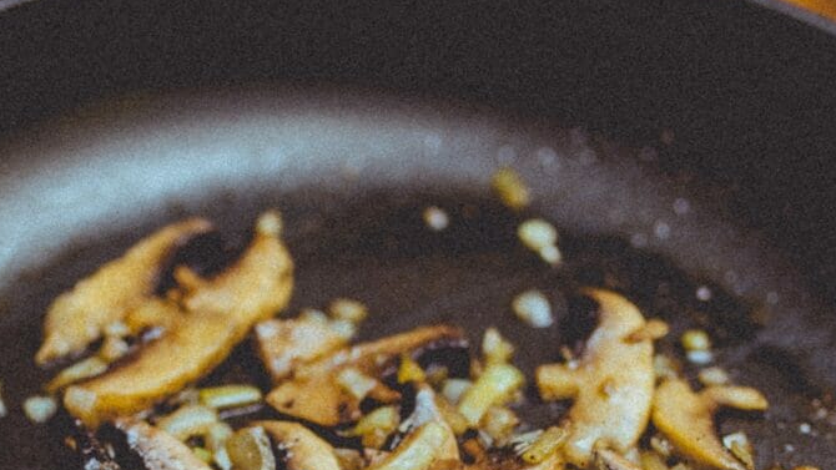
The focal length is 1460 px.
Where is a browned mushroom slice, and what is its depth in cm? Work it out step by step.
Position in the image: (192, 329)
Opposite edges: (80, 419), (287, 253)
Size in pixels = sqrt((287 - 80)^2 + (419 - 253)^2) = 265 px
Real size ≈ 4.9 cm
Distance from the camera = focal length * real size / size in pixels = 1460 * 4.9 / 265 = 27.0 cm
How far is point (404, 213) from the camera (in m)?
0.297
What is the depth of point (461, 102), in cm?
31.1
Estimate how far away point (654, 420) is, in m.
0.254
